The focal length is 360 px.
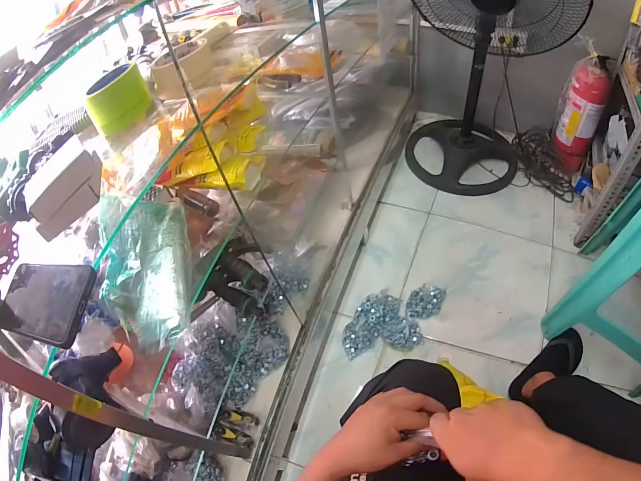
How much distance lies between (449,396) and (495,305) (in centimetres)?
51.7

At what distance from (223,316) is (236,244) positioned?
0.484 feet

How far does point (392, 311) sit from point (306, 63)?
64.3 centimetres

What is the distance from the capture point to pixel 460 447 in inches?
10.70

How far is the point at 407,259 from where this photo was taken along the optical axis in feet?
3.298

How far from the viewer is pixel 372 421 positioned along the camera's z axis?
0.348m

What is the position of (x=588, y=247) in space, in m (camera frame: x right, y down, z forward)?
(0.805, -0.003, 0.876)

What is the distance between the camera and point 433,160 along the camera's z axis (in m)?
1.218

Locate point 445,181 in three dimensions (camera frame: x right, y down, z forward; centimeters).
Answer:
(41.4, -20.8, 115.8)

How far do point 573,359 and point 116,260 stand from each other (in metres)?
0.980

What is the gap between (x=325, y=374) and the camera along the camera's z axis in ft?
2.744

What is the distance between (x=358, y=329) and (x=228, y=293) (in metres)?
0.374

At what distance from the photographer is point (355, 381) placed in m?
0.806

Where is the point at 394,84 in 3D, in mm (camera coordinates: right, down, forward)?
(222, -530, 1118)

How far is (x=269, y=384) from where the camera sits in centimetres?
70.7

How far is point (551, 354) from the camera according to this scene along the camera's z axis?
0.701 m

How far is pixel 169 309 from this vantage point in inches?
17.63

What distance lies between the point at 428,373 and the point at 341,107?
2.203 ft
